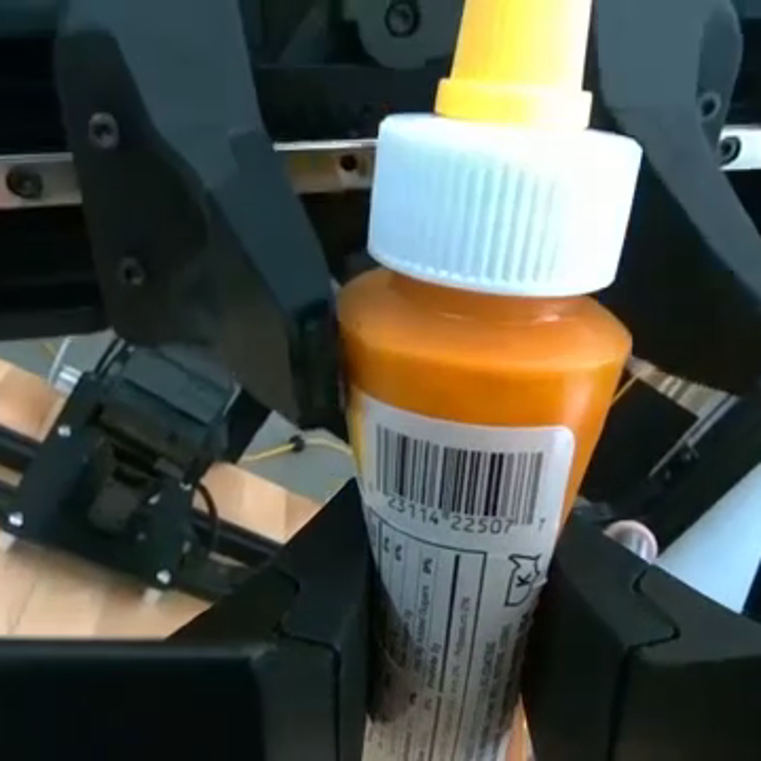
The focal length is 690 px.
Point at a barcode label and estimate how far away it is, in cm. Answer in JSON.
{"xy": [468, 483], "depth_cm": 7.2}
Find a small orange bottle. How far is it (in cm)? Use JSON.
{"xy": [485, 351], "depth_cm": 6.7}
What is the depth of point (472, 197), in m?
0.06
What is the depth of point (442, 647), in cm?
8.1
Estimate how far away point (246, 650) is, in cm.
3.6
